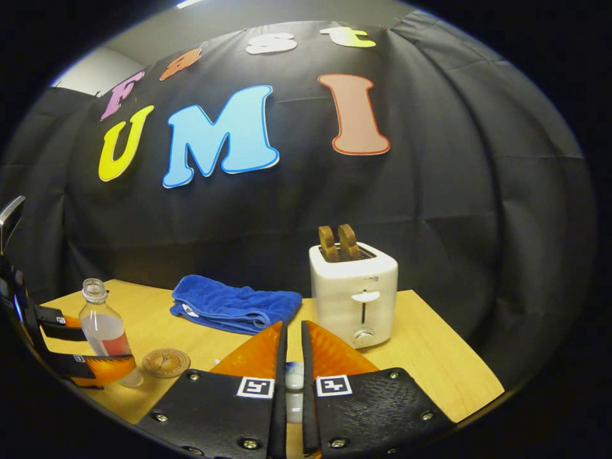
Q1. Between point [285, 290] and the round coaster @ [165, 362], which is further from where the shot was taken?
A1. Point [285, 290] is further.

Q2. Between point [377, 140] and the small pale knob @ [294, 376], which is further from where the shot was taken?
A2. Point [377, 140] is further.

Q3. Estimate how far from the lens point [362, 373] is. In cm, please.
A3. Estimated at 6.4 centimetres.

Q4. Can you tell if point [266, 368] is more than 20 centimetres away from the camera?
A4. no

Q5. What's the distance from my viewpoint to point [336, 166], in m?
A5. 0.473 metres, roughly.

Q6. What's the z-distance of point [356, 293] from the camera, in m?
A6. It's roughly 0.245 metres from the lens.

